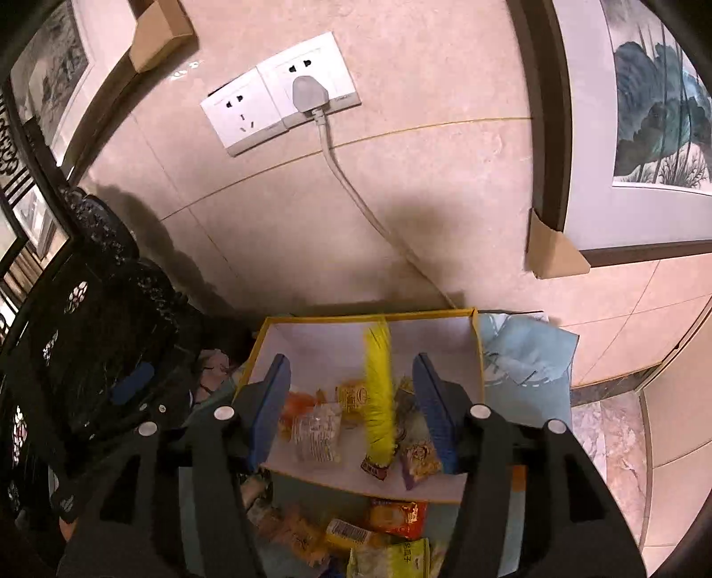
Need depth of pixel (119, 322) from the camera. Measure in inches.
About 15.2 inches

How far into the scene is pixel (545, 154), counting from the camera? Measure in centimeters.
About 19.7 centimeters

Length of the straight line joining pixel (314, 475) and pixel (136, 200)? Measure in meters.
About 0.542 meters

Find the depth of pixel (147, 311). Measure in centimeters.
About 44.8 centimeters

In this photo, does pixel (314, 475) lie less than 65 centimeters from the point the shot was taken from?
Yes

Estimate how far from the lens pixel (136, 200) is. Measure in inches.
About 13.9 inches

